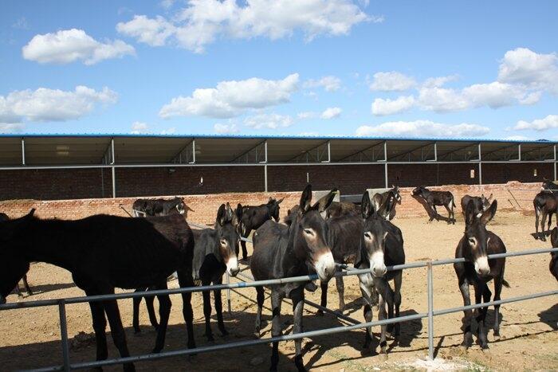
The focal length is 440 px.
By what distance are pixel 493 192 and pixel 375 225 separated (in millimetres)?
23650

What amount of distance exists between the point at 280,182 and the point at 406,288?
834 inches

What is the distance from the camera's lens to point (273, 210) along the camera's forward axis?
14.9 meters

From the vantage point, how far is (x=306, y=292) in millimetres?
8617

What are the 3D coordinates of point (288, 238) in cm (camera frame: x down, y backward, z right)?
(61, -502, 11)

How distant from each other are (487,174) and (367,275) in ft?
112

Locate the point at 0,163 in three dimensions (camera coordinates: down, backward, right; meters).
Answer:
(-1.20, -23.50, -15.04)

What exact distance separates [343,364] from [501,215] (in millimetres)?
21298

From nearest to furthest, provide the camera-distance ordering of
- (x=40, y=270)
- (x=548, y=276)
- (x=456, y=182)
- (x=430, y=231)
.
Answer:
(x=548, y=276)
(x=40, y=270)
(x=430, y=231)
(x=456, y=182)

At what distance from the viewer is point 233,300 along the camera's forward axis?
8.62 meters

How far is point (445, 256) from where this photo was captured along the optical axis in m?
12.6

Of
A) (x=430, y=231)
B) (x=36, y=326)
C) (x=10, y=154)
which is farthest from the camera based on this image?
(x=10, y=154)

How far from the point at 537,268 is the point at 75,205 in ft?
52.8

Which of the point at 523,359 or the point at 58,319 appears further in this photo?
the point at 58,319

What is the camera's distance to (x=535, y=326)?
257 inches

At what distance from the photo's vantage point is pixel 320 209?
4574 millimetres

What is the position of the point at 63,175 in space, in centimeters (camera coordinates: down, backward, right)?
(-59, -2478, -1227)

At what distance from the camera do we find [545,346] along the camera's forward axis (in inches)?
227

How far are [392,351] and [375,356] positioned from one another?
33 cm

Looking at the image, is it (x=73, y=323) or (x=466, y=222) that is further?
(x=73, y=323)

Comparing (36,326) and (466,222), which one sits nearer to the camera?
(466,222)

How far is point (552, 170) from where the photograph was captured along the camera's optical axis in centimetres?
3812

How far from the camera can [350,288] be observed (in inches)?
367
